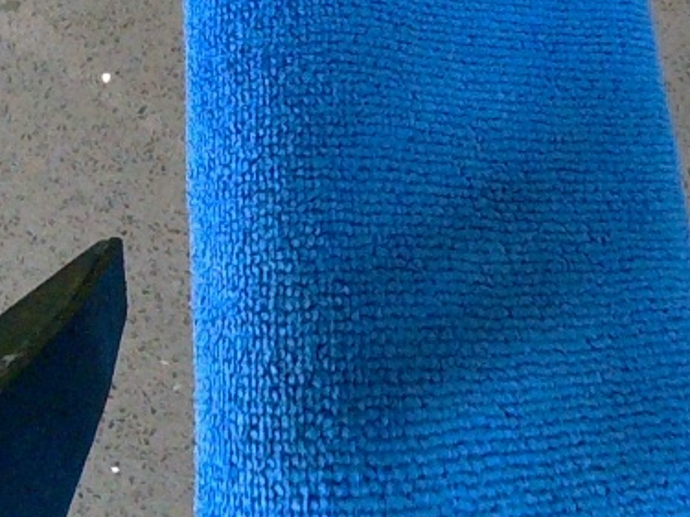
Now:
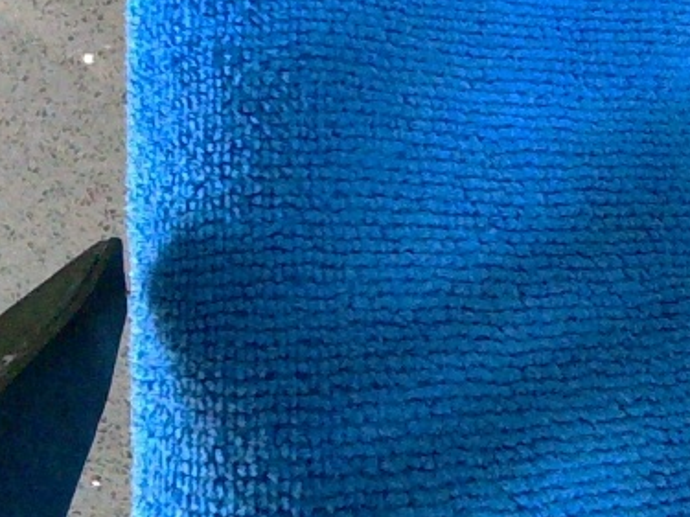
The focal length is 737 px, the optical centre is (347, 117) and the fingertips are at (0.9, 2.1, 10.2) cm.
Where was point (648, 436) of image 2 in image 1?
[609, 364]
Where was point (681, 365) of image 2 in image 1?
[635, 308]
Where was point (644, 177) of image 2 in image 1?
[605, 161]
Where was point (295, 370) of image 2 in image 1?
[332, 303]
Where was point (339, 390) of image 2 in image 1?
[367, 318]
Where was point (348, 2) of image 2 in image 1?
[368, 19]
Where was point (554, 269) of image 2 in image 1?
[533, 232]
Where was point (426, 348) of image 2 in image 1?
[433, 289]
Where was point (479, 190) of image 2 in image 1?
[472, 168]
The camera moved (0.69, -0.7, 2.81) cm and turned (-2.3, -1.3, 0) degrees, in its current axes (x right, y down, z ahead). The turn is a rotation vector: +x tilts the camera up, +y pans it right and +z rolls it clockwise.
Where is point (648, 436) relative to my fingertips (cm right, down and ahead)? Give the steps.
Match in image 1: (609, 364)
Lens distortion: small
With the camera's turn undone = (609, 364) rotated by (2.3, 1.3, 0) degrees = (625, 333)
Shift in y = 333 - 436 = -103 px
Pixels from centre = 333 - 117 = 216 px
Depth = (focal length · move down - pixels from centre · move ahead) / shift = (737 · (-0.7) - 216 · 2.81) / (-103) = (-515.9 - 606.96) / (-103) = -1122.86 / (-103) = 10.9 cm
Right of the camera = (x - centre x) · depth / focal length = (648 - 347) · 10.9 / 737 = 4.5 cm
Down from the camera = (y - centre y) · depth / focal length = (436 - 117) · 10.9 / 737 = 4.7 cm
From the fingertips = (right, down, depth) - fingertips = (4.5, 4.7, 10.9) - (0.9, 2.1, 10.2) = (3.6, 2.6, 0.7) cm
Is that point where the fingertips would close? no
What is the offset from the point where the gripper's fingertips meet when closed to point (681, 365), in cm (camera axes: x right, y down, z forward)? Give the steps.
Match in image 1: (635, 308)
Lens distortion: small
With the camera's turn undone = (635, 308) rotated by (2.3, 1.3, 0) degrees = (652, 278)
Shift in y = 278 - 365 = -87 px
Pixels from centre = 278 - 117 = 161 px
Depth = (focal length · move down - pixels from centre · move ahead) / shift = (737 · (-0.7) - 161 · 2.81) / (-87) = (-515.9 - 452.41) / (-87) = -968.31 / (-87) = 11.1 cm
Right of the camera = (x - centre x) · depth / focal length = (681 - 347) · 11.1 / 737 = 5.0 cm
Down from the camera = (y - centre y) · depth / focal length = (365 - 117) · 11.1 / 737 = 3.7 cm
From the fingertips = (right, down, depth) - fingertips = (5.0, 3.7, 11.1) - (0.9, 2.1, 10.2) = (4.1, 1.6, 0.9) cm
Is that point where the fingertips would close? maybe
